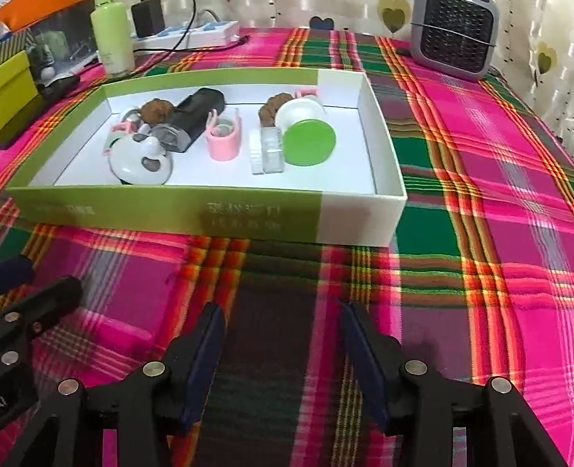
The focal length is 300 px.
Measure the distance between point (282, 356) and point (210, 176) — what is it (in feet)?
0.390

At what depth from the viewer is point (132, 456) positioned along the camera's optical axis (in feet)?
0.141

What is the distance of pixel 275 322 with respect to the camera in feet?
0.414

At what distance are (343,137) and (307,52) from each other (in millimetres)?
220

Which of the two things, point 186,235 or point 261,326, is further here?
point 186,235

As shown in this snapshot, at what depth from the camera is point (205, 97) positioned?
0.213 m

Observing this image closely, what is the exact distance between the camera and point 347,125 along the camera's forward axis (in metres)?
0.219

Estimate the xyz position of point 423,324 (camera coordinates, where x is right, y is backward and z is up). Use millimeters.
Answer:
(62, -123, -41)

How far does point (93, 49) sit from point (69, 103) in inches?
12.95

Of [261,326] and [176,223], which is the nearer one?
[261,326]

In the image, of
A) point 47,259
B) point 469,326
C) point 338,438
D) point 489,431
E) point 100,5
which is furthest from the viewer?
point 100,5

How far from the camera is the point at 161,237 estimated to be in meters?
0.154

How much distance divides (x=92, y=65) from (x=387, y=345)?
61.4 centimetres

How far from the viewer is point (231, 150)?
0.619 feet

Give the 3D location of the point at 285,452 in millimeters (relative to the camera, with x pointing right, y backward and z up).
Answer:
(0, -91, -82)

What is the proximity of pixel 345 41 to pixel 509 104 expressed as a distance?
26.0 centimetres

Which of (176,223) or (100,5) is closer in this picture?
(176,223)

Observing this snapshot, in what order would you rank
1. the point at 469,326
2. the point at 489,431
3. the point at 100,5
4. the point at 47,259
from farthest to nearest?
the point at 100,5 > the point at 47,259 > the point at 469,326 > the point at 489,431

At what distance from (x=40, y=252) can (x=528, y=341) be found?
290 mm

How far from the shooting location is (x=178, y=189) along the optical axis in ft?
0.411

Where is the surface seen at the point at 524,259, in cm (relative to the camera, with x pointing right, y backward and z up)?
(14.6, -14.2, -1.6)

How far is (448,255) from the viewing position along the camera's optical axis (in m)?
0.145

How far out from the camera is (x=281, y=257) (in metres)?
0.146
